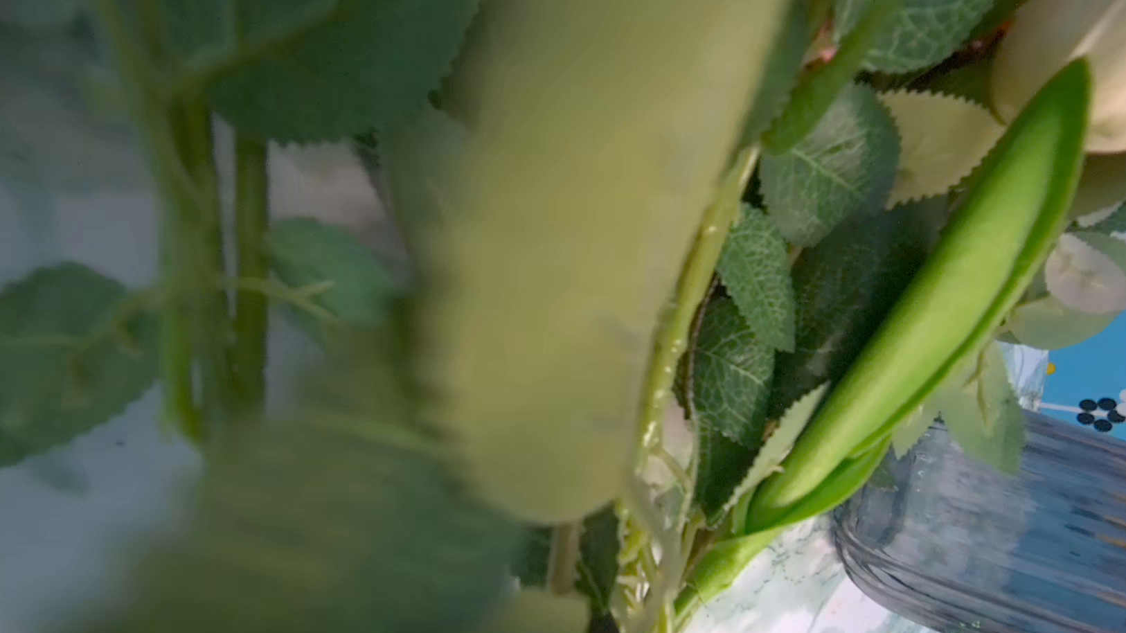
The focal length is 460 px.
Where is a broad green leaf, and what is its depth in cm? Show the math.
Location: (833, 174)
Edge pixels: (806, 136), (868, 212)
Apparent size = √((868 − 806)² + (212 − 136)²) = 98 px
Actual size ≈ 2.1 cm
Depth = focal length × actual size / apparent size = 460 × 2.1 / 98 = 9.9 cm
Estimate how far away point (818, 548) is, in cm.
22.7
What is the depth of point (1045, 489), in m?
0.172
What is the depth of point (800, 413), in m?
0.112
